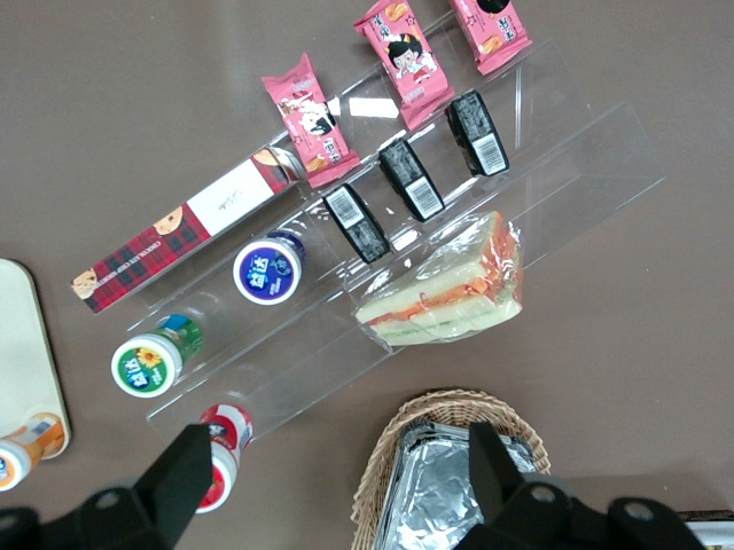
Determine the length of one of the black boxes.
A. 3.2 centimetres
B. 7.2 centimetres
C. 2.1 centimetres
D. 4.8 centimetres

B

Would a ruler show one of the black boxes as wider than 1.7 centimetres?
A. No
B. Yes

B

Who's closer to the camera, the sandwich or the black boxes?
A. the black boxes
B. the sandwich

B

From end to end, how long is the sandwich?
A. 3.5 centimetres
B. 14.2 centimetres
C. 8.9 centimetres
D. 5.6 centimetres

B

